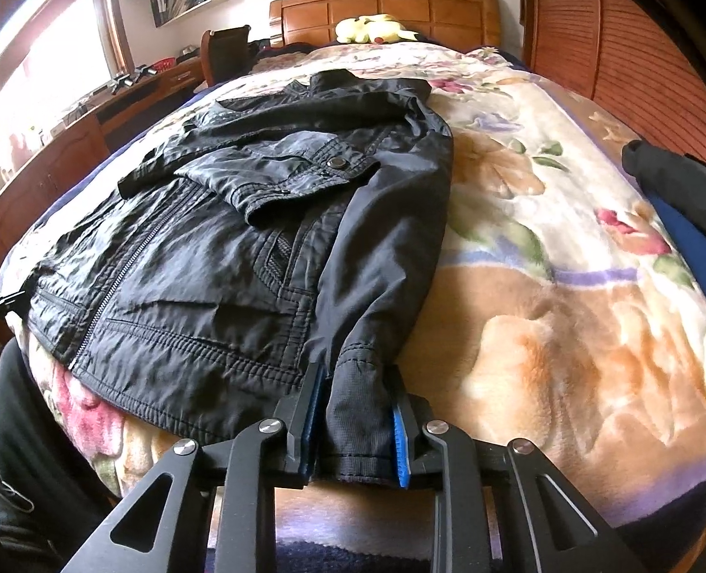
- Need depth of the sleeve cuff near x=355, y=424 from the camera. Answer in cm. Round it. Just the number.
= 8
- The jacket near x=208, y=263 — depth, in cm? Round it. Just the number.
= 16
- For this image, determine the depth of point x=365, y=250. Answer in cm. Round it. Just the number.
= 16
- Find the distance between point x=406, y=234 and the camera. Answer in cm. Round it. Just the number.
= 16
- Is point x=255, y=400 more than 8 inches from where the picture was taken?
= No.
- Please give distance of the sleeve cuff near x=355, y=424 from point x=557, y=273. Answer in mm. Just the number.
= 163
